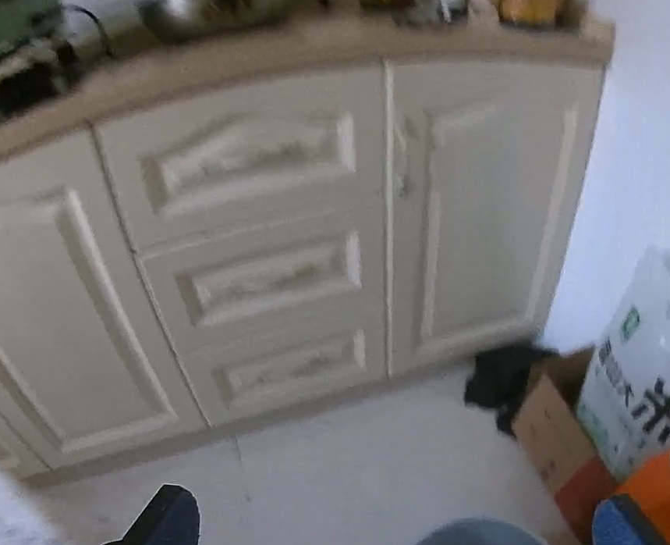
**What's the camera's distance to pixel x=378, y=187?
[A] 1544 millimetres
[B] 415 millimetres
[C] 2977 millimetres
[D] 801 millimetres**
[D]

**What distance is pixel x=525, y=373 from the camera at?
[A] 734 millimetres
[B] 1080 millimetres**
[B]

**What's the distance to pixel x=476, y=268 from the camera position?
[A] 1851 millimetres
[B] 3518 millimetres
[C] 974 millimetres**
[C]

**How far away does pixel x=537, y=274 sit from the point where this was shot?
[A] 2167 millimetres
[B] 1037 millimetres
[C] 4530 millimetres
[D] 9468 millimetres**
[B]

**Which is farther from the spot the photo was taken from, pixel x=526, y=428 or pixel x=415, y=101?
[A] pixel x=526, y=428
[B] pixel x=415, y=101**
[A]

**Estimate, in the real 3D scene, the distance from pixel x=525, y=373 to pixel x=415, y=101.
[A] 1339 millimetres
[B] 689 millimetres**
[B]

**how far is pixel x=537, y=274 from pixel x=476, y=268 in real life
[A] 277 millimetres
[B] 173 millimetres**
[B]

